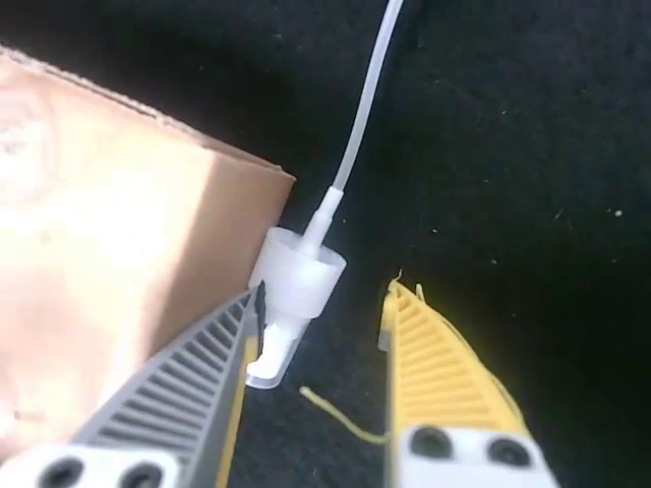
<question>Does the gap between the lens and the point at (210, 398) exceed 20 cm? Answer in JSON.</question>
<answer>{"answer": false}</answer>
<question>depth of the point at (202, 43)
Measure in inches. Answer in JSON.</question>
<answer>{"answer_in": 6.0}</answer>
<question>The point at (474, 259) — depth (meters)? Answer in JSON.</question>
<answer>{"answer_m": 0.131}</answer>
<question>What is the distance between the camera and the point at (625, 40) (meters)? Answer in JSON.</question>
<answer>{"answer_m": 0.121}</answer>
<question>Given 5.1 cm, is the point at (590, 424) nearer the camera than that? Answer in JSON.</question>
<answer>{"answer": false}</answer>
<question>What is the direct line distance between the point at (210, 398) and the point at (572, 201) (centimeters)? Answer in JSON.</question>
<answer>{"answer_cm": 10.4}</answer>
